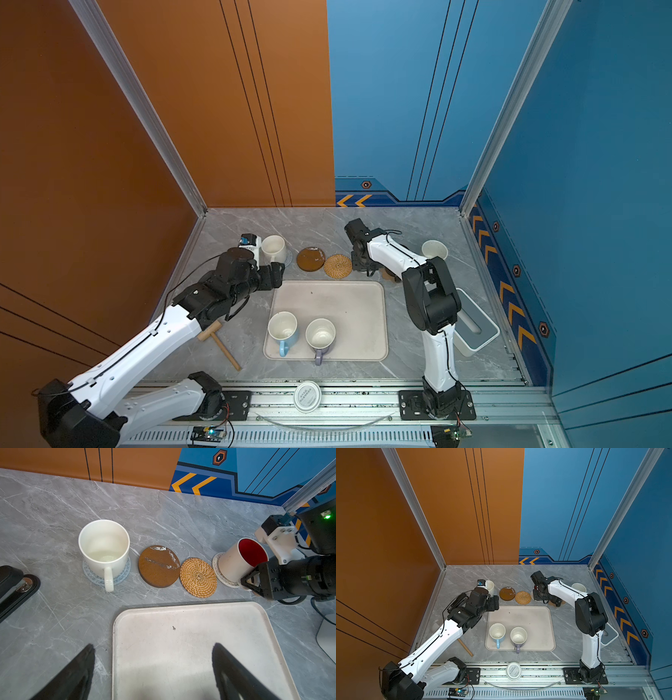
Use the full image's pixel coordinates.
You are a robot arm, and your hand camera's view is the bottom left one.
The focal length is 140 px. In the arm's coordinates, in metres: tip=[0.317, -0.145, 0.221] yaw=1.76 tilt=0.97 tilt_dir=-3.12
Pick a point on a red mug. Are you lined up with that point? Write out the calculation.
Red mug: pixel (239, 561)
Going straight down, the gripper lands at: (127, 652)
Error right in the image ≈ 0.239 m
Error up in the image ≈ 0.172 m
Image right, in the arm's axes = (cos(yaw), sin(yaw)) = (cos(1.76), sin(1.76)) = (-0.188, 0.982)
Image up, in the arm's axes = (-sin(yaw), cos(yaw)) = (-0.982, -0.188)
Move = error right · image right + error up · image up = 0.239 · (-0.188, 0.982) + 0.172 · (-0.982, -0.188) = (-0.214, 0.202) m
Target = tip + move = (0.317, -0.145) + (-0.214, 0.202) = (0.103, 0.057) m
Length of the move = √((-0.214)² + 0.202²) = 0.294 m
Lined up (within 0.02 m)? 0.294 ≥ 0.02, so no
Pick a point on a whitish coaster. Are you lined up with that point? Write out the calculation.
Whitish coaster: pixel (217, 569)
Going straight down, the gripper lands at: (127, 652)
Error right in the image ≈ 0.233 m
Error up in the image ≈ 0.187 m
Image right, in the arm's axes = (cos(yaw), sin(yaw)) = (cos(1.76), sin(1.76)) = (-0.188, 0.982)
Image up, in the arm's axes = (-sin(yaw), cos(yaw)) = (-0.982, -0.188)
Move = error right · image right + error up · image up = 0.233 · (-0.188, 0.982) + 0.187 · (-0.982, -0.188) = (-0.227, 0.194) m
Target = tip + move = (0.317, -0.145) + (-0.227, 0.194) = (0.090, 0.049) m
Length of the move = √((-0.227)² + 0.194²) = 0.299 m
Lined up (within 0.02 m)? 0.299 ≥ 0.02, so no
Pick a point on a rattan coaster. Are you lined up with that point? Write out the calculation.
Rattan coaster: pixel (197, 578)
Going straight down, the gripper lands at: (127, 652)
Error right in the image ≈ 0.169 m
Error up in the image ≈ 0.160 m
Image right, in the arm's axes = (cos(yaw), sin(yaw)) = (cos(1.76), sin(1.76)) = (-0.188, 0.982)
Image up, in the arm's axes = (-sin(yaw), cos(yaw)) = (-0.982, -0.188)
Move = error right · image right + error up · image up = 0.169 · (-0.188, 0.982) + 0.160 · (-0.982, -0.188) = (-0.189, 0.136) m
Target = tip + move = (0.317, -0.145) + (-0.189, 0.136) = (0.128, -0.009) m
Length of the move = √((-0.189)² + 0.136²) = 0.233 m
Lined up (within 0.02 m)? 0.233 ≥ 0.02, so no
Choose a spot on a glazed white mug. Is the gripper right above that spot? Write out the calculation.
Glazed white mug: pixel (104, 550)
Going straight down, the gripper lands at: (127, 652)
Error right in the image ≈ -0.068 m
Error up in the image ≈ 0.185 m
Image right, in the arm's axes = (cos(yaw), sin(yaw)) = (cos(1.76), sin(1.76)) = (-0.188, 0.982)
Image up, in the arm's axes = (-sin(yaw), cos(yaw)) = (-0.982, -0.188)
Move = error right · image right + error up · image up = -0.068 · (-0.188, 0.982) + 0.185 · (-0.982, -0.188) = (-0.169, -0.102) m
Target = tip + move = (0.317, -0.145) + (-0.169, -0.102) = (0.148, -0.247) m
Length of the move = √((-0.169)² + (-0.102)²) = 0.197 m
Lined up (within 0.02 m)? 0.197 ≥ 0.02, so no
